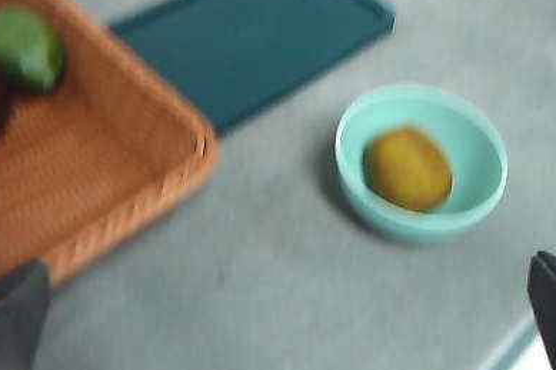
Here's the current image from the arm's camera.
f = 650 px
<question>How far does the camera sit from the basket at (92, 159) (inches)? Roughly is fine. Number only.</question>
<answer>19</answer>
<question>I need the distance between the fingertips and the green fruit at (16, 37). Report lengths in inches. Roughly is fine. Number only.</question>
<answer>17</answer>
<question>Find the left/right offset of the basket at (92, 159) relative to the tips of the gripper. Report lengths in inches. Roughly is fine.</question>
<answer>6 to the left</answer>
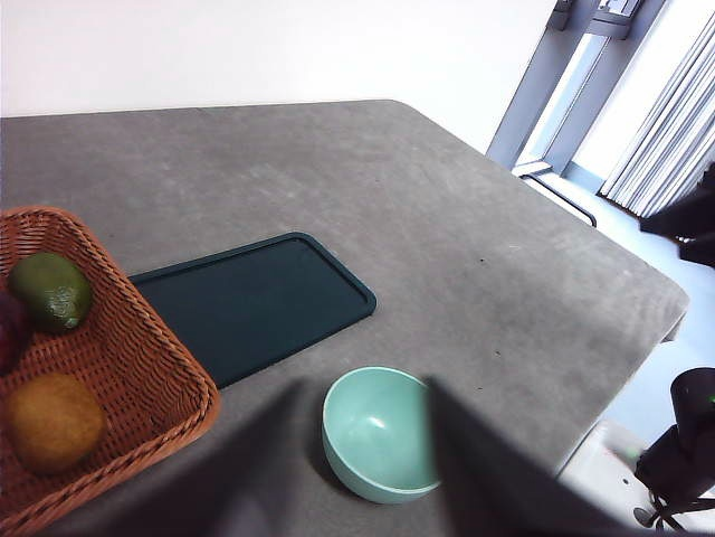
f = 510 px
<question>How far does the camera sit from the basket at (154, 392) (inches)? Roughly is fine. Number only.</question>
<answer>16</answer>
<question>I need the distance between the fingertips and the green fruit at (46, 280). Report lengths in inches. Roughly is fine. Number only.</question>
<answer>16</answer>
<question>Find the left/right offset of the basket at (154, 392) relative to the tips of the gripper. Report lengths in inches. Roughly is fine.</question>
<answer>7 to the left</answer>
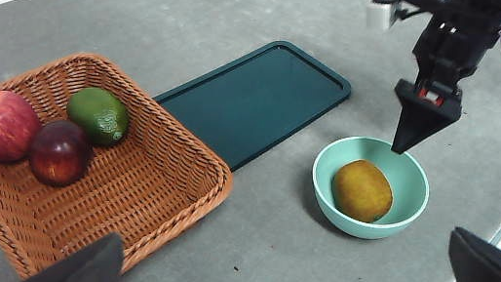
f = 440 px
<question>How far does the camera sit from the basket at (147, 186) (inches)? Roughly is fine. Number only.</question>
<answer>19</answer>
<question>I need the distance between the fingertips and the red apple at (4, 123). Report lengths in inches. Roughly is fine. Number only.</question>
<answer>17</answer>
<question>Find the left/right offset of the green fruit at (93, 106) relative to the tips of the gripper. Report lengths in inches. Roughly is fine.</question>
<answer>8 to the left</answer>
